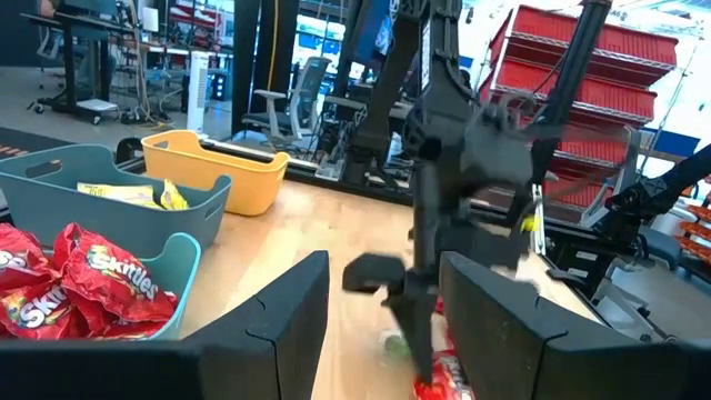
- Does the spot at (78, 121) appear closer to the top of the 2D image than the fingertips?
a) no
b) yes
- b
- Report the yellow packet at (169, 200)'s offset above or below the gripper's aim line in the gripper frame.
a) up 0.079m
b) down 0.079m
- b
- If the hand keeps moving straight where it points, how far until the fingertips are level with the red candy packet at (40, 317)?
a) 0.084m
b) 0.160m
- a
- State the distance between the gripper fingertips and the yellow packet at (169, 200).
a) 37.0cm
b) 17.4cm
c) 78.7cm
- a
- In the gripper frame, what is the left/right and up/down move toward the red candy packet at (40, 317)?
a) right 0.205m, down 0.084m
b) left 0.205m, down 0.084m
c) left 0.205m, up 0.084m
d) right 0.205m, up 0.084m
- b
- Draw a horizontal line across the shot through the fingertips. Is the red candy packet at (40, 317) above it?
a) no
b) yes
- a
